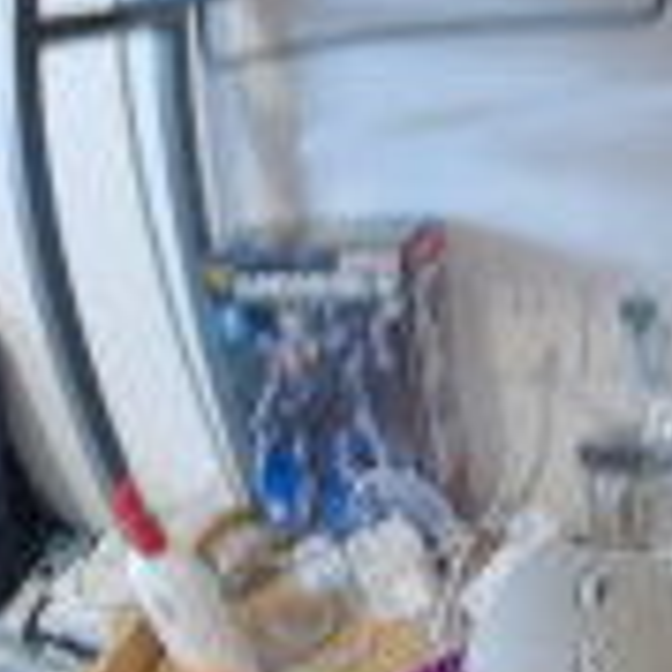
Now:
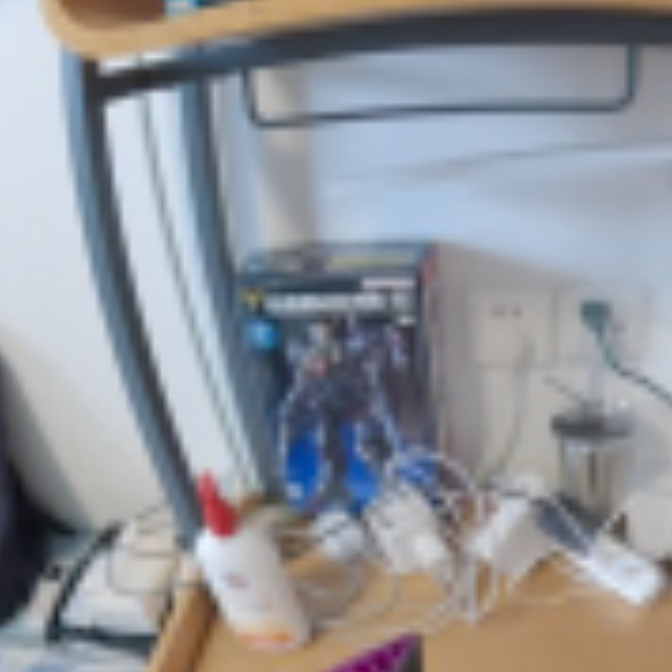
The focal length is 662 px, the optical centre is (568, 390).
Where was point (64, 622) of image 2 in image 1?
[39, 626]
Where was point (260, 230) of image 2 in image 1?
[245, 204]
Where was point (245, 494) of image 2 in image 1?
[229, 508]
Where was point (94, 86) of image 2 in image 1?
[29, 29]
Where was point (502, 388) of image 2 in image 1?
[522, 404]
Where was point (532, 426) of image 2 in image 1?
[556, 453]
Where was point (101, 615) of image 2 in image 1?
[71, 624]
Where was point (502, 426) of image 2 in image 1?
[522, 452]
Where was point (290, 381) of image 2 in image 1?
[265, 380]
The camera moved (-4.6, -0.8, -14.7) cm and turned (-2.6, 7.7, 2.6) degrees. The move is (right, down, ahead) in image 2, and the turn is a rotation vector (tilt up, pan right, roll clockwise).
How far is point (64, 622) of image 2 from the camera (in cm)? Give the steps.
In image 1: (39, 626)
Lens distortion: too large to triangulate
Depth ≈ 65.9 cm
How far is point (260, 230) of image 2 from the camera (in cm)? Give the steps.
In image 1: (245, 204)
Lens distortion: too large to triangulate
Depth ≈ 63.0 cm
